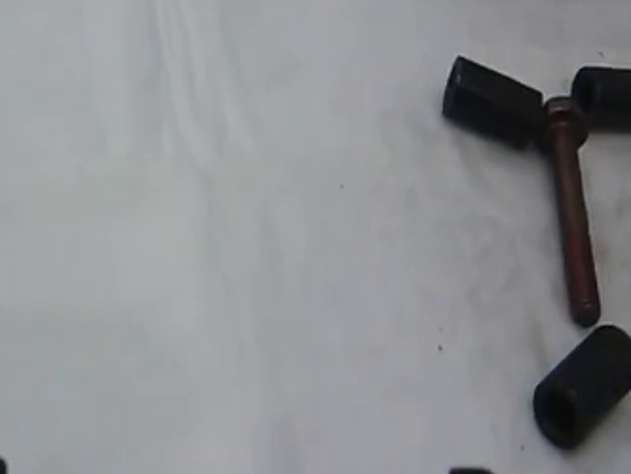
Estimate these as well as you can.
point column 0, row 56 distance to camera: 286 millimetres
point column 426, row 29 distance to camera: 347 millimetres
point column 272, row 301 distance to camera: 249 millimetres
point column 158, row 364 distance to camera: 226 millimetres
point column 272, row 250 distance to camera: 262 millimetres
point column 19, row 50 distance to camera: 289 millimetres
